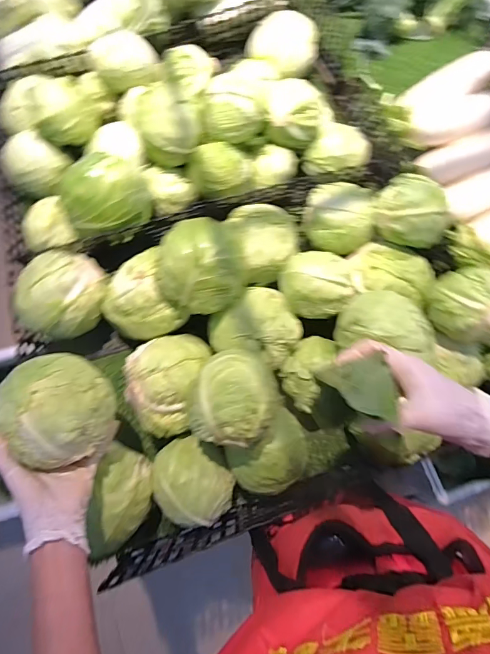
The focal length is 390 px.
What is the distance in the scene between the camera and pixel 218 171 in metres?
0.636

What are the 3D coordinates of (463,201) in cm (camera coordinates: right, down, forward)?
(43.6, -25.6, 75.5)

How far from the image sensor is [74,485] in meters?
0.489

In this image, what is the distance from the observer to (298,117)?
64.8 centimetres

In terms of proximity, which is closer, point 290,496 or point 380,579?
point 380,579

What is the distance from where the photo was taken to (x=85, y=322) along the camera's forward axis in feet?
2.125

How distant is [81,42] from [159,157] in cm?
36.1

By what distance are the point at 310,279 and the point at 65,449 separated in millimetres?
403

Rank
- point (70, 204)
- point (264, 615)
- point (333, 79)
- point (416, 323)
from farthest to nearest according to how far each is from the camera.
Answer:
point (333, 79), point (70, 204), point (416, 323), point (264, 615)

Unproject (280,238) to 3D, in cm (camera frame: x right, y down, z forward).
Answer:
(5.9, -15.5, 64.1)

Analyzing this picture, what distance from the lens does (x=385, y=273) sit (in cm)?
62.1

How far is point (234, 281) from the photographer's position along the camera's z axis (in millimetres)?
587

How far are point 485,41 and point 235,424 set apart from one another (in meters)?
0.973

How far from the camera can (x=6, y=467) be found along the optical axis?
47.2 cm

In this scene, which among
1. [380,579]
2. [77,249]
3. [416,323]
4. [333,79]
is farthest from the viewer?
[333,79]

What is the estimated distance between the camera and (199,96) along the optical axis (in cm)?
64.0

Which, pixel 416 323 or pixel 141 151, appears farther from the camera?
pixel 141 151

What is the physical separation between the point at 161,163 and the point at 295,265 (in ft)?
1.055

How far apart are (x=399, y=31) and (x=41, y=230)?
860mm

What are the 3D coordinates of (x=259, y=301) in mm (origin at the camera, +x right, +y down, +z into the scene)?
(21, -45, 602)

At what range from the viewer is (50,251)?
628 mm

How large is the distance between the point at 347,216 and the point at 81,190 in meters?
0.450

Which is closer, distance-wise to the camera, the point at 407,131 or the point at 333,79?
the point at 407,131
